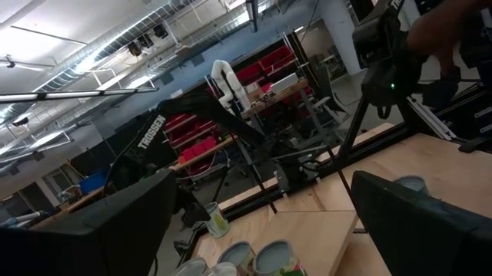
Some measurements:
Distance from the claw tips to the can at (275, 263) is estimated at 30.0 centimetres.
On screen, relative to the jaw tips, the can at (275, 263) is lower.
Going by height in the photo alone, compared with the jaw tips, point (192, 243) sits lower.
